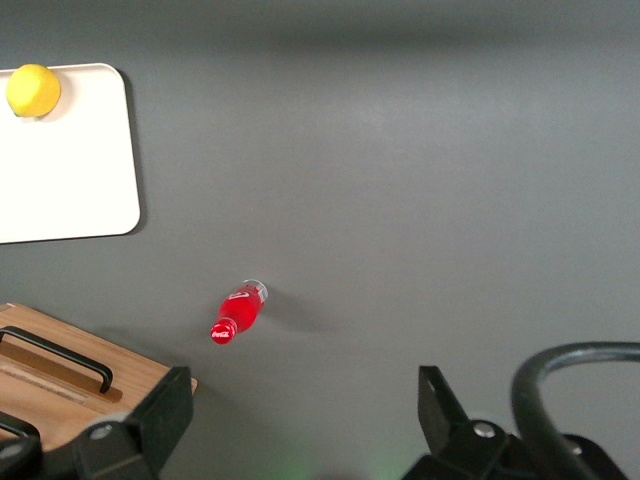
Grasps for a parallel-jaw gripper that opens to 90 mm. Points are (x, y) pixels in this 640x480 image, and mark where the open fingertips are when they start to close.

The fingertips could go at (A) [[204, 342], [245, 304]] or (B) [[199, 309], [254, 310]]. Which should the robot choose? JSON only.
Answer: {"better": "A", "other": "slips"}

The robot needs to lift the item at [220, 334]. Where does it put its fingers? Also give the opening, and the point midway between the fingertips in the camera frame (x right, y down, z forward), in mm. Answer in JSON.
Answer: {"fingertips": [[211, 315], [242, 337]], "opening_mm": 51, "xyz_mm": [-128, 113, 508]}

